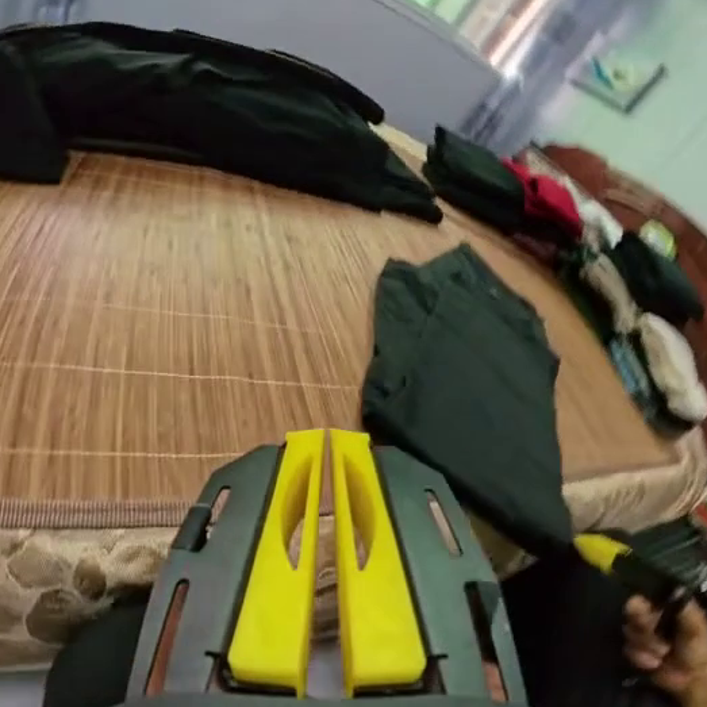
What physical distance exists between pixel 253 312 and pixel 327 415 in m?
0.154

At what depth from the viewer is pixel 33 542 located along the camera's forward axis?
17.5 cm

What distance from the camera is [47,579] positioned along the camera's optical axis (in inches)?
6.84

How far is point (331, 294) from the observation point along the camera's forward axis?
552 mm

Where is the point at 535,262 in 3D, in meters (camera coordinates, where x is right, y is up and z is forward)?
(0.783, 0.417, 1.574)

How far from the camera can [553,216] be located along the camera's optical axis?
1.471m

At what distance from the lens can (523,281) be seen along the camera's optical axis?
122.6 cm

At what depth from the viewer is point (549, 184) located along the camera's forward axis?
1.506m

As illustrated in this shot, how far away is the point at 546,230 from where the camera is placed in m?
1.528

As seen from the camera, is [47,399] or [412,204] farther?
[412,204]

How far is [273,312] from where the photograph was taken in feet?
1.510

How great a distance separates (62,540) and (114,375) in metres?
0.150

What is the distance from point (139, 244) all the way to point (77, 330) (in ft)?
0.555

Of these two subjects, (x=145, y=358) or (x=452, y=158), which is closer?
(x=145, y=358)

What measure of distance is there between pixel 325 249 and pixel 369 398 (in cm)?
31.8

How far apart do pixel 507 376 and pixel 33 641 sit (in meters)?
0.661

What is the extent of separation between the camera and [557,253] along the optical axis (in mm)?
1662

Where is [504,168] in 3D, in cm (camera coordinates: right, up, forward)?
(61.6, 77.9, 145.8)

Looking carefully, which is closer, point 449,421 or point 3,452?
point 3,452

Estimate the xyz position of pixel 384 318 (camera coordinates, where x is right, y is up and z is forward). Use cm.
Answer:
(4.4, 5.1, 54.8)

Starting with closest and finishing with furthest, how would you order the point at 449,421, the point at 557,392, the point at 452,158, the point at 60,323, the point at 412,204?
the point at 60,323 < the point at 449,421 < the point at 557,392 < the point at 412,204 < the point at 452,158

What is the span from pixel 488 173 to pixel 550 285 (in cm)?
50.1

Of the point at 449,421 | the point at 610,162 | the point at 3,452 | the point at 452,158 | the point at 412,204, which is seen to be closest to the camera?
the point at 3,452
